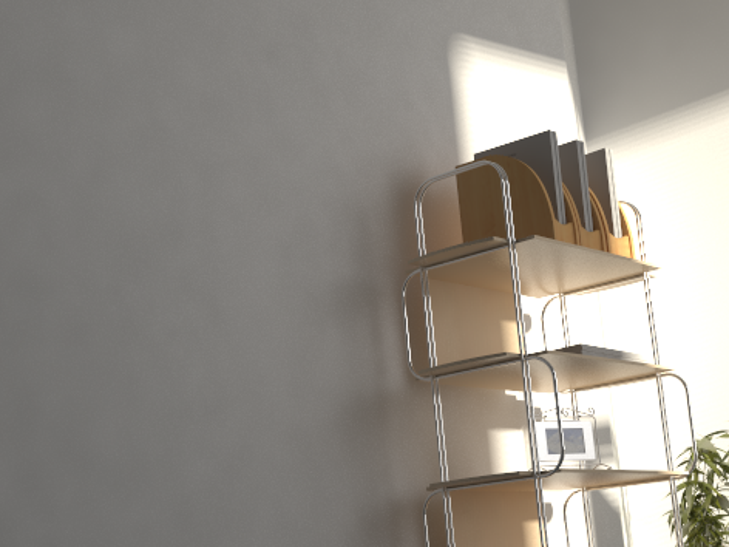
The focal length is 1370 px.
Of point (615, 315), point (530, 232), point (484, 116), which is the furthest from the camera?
point (615, 315)

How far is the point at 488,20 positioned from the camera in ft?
12.5

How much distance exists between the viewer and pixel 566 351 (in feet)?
10.2

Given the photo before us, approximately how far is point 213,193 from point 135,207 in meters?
0.23

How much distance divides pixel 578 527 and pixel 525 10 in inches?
57.7

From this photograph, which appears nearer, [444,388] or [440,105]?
[444,388]

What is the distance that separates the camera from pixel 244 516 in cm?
268

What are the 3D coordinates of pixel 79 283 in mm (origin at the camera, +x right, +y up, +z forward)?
(-523, -18, 2491)

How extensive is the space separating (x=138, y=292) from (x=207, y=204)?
290 mm

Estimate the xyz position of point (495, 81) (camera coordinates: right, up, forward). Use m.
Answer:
(0.35, 0.52, 3.77)

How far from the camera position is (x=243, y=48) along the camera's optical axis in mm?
2990

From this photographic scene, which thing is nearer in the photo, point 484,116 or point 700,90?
point 484,116

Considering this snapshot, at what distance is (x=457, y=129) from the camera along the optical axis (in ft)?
11.7

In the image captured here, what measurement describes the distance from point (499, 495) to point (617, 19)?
2.26m

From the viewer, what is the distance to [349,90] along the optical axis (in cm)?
325

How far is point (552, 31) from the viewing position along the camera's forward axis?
407 centimetres

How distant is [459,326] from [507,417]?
0.34 meters

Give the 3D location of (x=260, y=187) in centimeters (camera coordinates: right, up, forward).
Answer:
(-22, 18, 293)

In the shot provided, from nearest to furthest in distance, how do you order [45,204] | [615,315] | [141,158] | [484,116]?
[45,204]
[141,158]
[484,116]
[615,315]

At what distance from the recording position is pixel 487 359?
2.89 meters

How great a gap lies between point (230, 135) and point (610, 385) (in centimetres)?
117

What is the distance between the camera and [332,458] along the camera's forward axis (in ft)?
9.59

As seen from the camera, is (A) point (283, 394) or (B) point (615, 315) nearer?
(A) point (283, 394)
